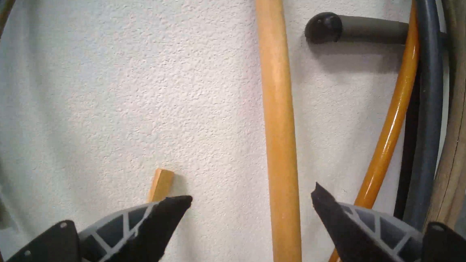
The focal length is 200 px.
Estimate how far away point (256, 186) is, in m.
0.307
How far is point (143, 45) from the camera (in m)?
0.225
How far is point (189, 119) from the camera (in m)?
0.260
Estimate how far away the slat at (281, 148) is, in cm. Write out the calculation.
True size ≈ 2.9 cm
Opposite edges: (266, 150), (296, 148)
Apparent size = √((296 - 266)² + (150 - 148)²) = 30 px
Distance from the camera = focal length × true size / apparent size = 200 × 2.9 / 30 = 19.3 cm
